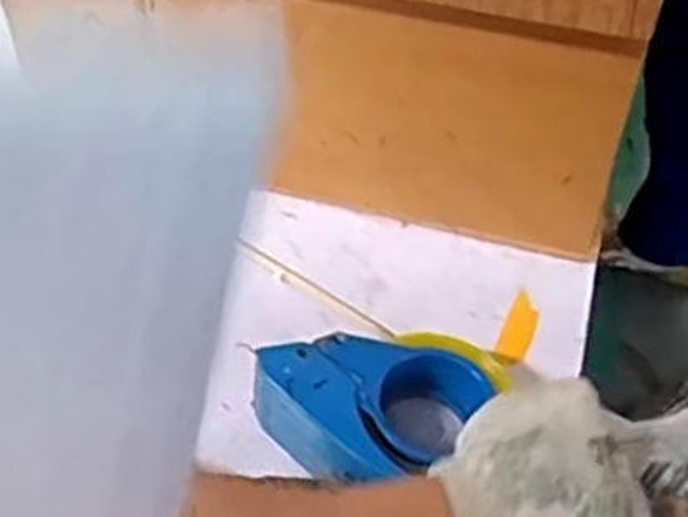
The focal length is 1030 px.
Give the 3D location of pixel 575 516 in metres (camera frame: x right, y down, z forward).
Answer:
(0.076, 0.083, 0.352)

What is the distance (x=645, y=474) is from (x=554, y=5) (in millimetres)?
306

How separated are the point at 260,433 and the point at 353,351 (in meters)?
0.093

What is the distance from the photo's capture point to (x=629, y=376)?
163.5 cm

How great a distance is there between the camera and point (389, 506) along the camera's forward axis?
37.8cm

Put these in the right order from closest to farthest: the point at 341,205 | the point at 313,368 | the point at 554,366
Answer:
the point at 313,368, the point at 554,366, the point at 341,205

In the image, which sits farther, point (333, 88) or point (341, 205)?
point (341, 205)

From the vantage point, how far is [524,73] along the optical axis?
658 millimetres

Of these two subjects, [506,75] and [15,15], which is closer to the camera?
[506,75]

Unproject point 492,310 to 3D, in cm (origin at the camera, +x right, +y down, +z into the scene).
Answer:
(10.8, 3.6, 76.3)

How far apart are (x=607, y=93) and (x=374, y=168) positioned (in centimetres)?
18.6

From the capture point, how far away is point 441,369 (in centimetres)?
69.1

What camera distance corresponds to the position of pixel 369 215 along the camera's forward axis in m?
0.802

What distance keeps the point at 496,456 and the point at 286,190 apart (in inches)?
17.29

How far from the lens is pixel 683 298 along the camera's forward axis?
169.3 centimetres

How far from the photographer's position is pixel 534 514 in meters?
0.356

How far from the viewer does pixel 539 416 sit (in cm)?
38.3

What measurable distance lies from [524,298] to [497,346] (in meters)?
0.047

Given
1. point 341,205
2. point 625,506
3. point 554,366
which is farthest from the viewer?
point 341,205

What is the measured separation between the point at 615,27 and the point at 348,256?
284mm

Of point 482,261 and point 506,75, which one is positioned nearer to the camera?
point 506,75

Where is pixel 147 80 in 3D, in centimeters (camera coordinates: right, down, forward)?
(-14.7, -13.3, 75.8)

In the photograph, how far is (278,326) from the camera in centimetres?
74.5
